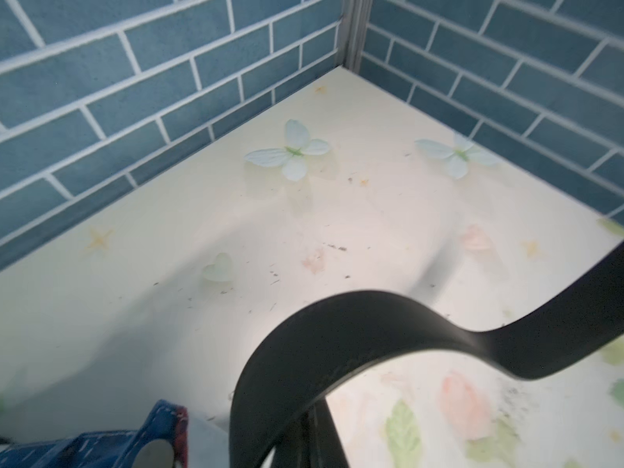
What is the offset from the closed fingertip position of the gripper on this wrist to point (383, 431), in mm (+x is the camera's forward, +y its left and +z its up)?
(114, -60, -95)

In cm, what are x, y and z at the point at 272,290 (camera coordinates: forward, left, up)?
(25.6, 3.9, -5.3)

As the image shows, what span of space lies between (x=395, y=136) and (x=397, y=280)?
21.3 cm

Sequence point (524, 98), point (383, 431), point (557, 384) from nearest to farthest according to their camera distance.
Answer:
1. point (383, 431)
2. point (557, 384)
3. point (524, 98)

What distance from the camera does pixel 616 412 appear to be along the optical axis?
23.2cm

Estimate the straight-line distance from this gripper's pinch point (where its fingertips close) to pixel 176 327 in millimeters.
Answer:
185

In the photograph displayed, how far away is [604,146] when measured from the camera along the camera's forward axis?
339mm

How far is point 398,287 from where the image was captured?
10.59 inches

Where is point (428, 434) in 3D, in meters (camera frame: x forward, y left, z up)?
(0.208, -0.095, -0.154)

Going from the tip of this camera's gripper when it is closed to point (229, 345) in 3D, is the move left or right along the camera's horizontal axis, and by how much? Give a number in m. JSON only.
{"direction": "left", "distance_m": 0.072}

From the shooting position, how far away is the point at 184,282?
25.3 cm

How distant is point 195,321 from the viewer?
9.25 inches

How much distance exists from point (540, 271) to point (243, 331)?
0.328 meters

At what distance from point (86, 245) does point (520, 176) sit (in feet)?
1.764

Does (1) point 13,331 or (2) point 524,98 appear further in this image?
(2) point 524,98

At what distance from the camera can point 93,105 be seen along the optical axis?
0.252 metres

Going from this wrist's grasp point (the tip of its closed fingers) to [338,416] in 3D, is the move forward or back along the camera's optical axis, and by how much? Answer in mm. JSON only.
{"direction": "forward", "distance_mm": 115}

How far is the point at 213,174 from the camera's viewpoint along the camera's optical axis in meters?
0.325

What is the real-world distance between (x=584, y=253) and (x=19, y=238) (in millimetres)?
621

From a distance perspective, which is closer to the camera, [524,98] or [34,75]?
[34,75]

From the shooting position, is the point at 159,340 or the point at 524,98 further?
the point at 524,98

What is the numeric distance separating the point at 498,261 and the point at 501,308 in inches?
2.11

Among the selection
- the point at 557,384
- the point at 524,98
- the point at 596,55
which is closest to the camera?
the point at 557,384

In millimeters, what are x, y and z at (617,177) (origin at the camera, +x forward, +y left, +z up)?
(346, -391, 68)

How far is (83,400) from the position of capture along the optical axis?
0.198 meters

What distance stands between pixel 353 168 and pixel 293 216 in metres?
0.107

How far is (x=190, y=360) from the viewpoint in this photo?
0.717 feet
